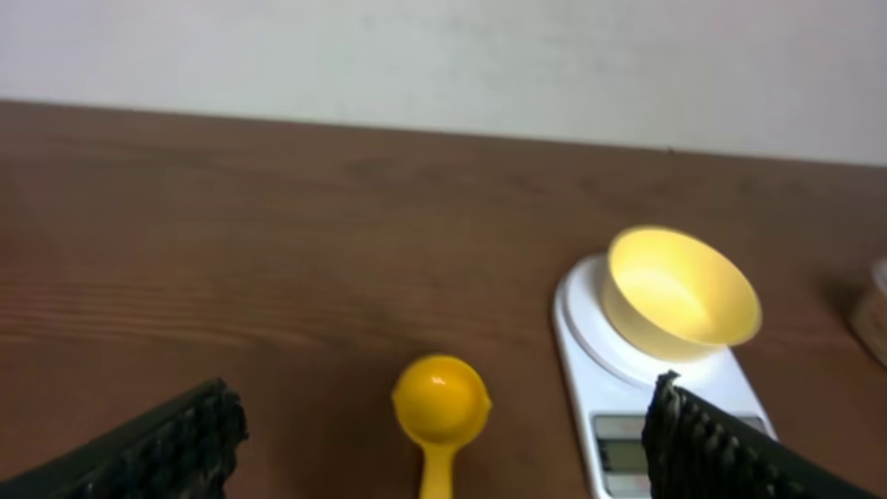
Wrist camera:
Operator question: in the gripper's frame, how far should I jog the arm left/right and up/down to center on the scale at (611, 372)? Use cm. right by 13.0 cm, down by 17.0 cm
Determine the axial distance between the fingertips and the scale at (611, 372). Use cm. 20.5 cm
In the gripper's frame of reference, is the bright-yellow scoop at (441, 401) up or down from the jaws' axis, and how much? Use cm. down by 17.5 cm
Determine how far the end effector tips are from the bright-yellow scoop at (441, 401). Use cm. 25.0 cm
